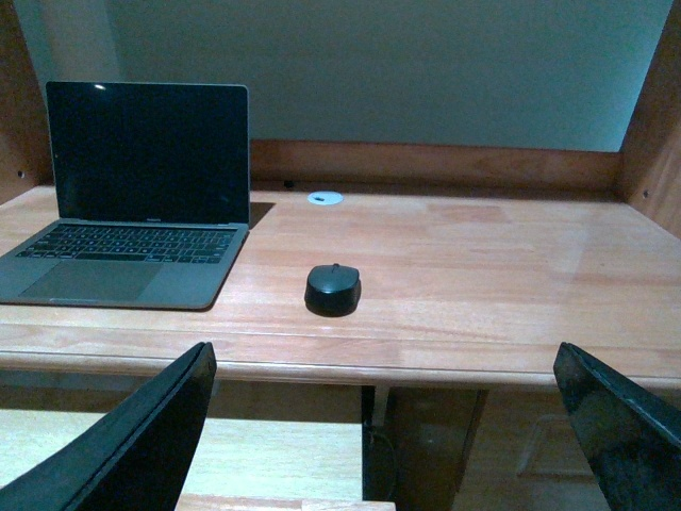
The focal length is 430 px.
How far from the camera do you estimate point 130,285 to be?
48.6 cm

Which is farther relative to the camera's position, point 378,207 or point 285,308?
point 378,207

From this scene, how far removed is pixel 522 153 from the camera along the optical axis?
31.40 inches

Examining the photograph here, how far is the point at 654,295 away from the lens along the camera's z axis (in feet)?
1.616

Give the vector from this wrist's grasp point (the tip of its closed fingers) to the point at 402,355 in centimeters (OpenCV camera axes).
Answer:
(5.1, 6.7, 30.1)

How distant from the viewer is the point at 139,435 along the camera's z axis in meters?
0.071

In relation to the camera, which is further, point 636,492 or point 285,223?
point 285,223

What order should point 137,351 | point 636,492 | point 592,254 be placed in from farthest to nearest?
point 592,254 > point 137,351 > point 636,492

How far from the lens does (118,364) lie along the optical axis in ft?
1.272

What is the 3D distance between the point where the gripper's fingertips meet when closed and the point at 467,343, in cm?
34.1

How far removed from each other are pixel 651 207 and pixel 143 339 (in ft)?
2.540

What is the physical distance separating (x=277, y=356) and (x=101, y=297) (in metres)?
0.219

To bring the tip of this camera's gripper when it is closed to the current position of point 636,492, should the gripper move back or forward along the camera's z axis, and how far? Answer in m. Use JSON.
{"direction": "back", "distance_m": 0.024}

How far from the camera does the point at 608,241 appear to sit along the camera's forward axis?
2.026 feet

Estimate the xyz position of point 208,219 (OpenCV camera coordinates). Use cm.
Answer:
(-20.1, -6.2, 64.1)

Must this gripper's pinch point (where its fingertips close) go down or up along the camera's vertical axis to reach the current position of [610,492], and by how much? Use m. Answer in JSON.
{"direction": "down", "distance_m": 0.023}

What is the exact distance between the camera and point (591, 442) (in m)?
0.088

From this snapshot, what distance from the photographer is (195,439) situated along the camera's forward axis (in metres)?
0.093

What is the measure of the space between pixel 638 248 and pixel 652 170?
0.187 m

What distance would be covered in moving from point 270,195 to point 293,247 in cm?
21.3

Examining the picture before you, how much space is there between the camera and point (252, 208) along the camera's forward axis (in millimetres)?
715

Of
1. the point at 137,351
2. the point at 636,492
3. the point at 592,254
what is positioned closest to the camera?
the point at 636,492

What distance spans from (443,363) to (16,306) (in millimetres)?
453

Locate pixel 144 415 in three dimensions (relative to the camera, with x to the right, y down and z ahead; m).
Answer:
(-0.034, 0.027, 0.073)

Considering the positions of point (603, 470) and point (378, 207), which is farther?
point (378, 207)

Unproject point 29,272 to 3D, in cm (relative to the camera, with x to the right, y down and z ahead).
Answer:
(-37.8, 1.4, 50.9)

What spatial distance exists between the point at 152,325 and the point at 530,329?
0.388 m
